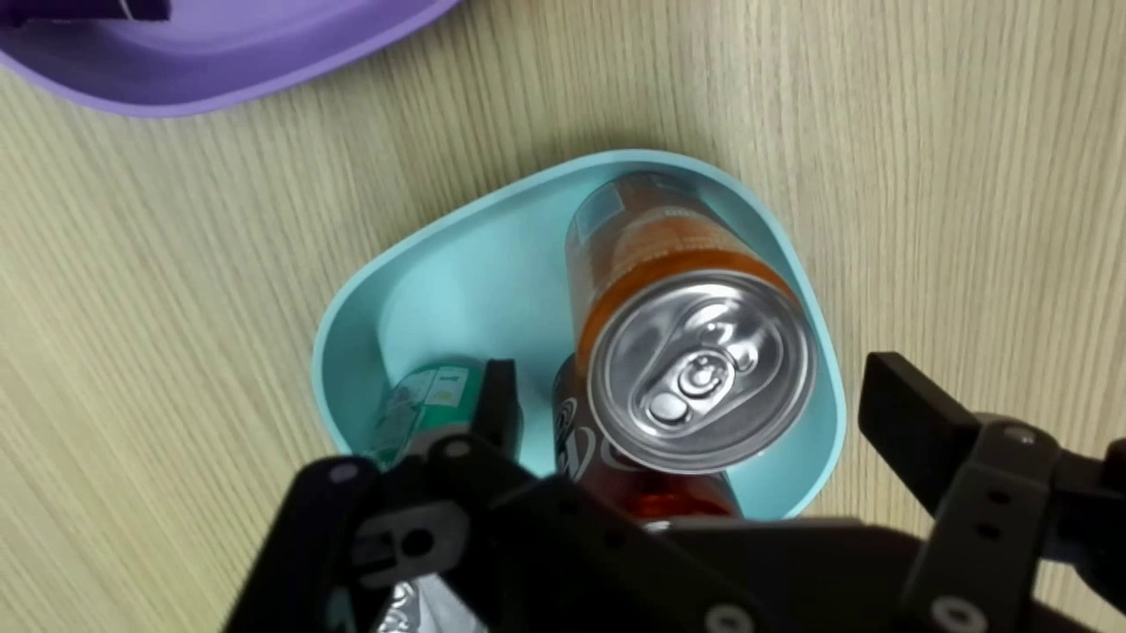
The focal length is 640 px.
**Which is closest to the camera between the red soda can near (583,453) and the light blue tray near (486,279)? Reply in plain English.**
When the red soda can near (583,453) and the light blue tray near (486,279) are compared by distance to the camera, the closer is the red soda can.

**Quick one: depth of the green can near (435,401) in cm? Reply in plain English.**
The z-distance from the camera to the green can near (435,401) is 23 cm.

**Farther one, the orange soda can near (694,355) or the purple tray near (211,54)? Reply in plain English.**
Of the two, the orange soda can near (694,355) and the purple tray near (211,54), the farther is the purple tray.

